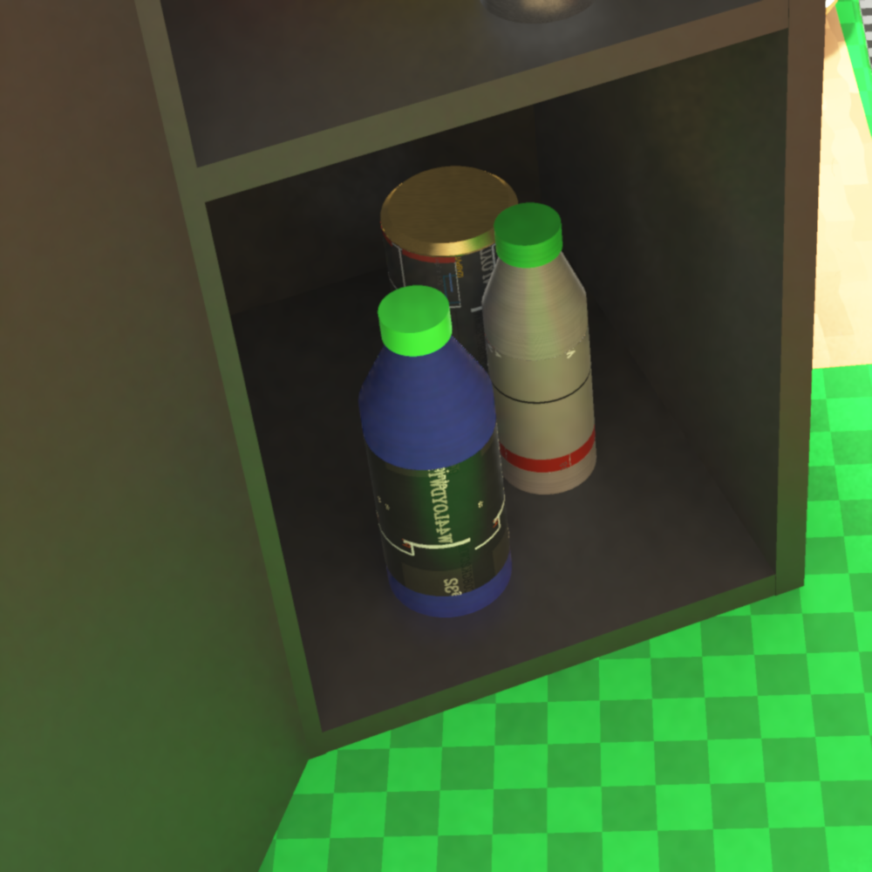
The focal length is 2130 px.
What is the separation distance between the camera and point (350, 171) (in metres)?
1.120

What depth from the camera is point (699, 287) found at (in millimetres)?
964

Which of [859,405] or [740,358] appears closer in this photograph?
[740,358]

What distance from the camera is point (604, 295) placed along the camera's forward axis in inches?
43.93

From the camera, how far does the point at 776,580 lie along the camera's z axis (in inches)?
39.01

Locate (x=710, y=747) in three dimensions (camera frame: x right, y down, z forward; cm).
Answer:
(12.1, 13.8, 94.1)

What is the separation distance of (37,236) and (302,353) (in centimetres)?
49.2

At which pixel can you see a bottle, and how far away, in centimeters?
[434,461], 91.6 centimeters

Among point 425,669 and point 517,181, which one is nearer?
point 425,669

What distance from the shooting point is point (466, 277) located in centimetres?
100.0

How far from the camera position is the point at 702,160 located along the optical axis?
90.8 centimetres

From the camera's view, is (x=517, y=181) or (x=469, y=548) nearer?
(x=469, y=548)

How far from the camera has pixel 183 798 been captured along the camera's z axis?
2.691ft

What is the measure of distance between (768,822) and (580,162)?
356 mm

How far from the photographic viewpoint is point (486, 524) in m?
0.957

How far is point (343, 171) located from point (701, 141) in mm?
270

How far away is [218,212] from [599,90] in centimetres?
21.8

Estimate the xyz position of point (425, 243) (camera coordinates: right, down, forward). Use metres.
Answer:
(-0.005, -0.090, 0.992)
